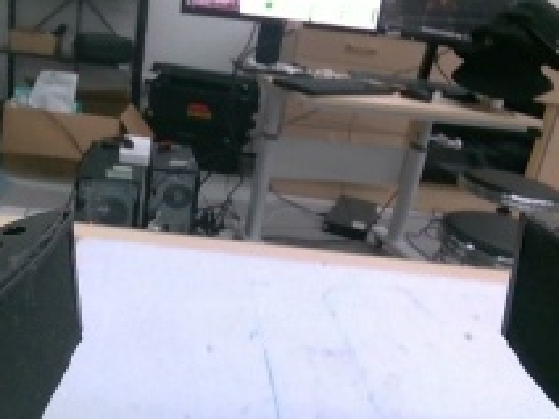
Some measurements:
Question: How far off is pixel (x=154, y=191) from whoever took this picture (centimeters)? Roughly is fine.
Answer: Approx. 171 centimeters

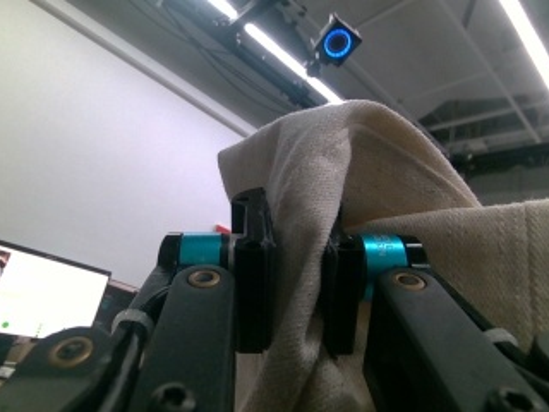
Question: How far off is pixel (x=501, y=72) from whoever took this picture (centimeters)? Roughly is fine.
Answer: Approx. 416 centimeters

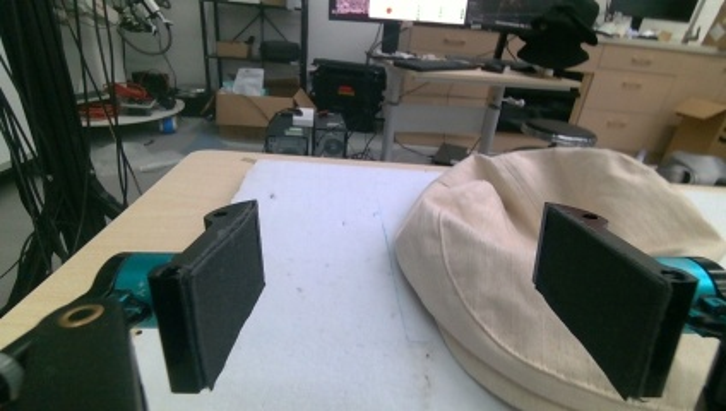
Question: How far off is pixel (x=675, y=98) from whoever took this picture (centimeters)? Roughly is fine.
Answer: Approx. 265 centimeters

